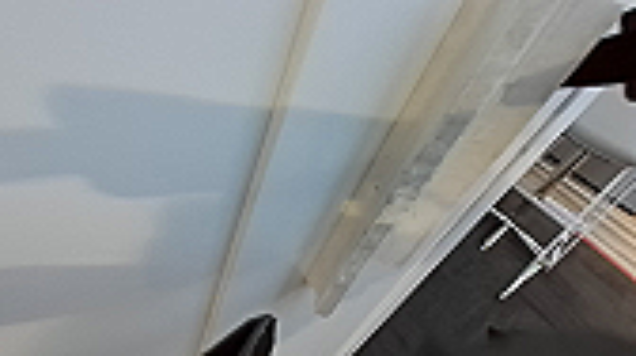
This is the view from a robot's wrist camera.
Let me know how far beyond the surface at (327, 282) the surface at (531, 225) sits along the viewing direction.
Roughly 181.0cm

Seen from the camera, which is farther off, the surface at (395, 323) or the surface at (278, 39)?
The surface at (395, 323)

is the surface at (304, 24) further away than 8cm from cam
Yes

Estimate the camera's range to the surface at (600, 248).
Roughly 227.2cm

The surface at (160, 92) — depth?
Roughly 8.8cm

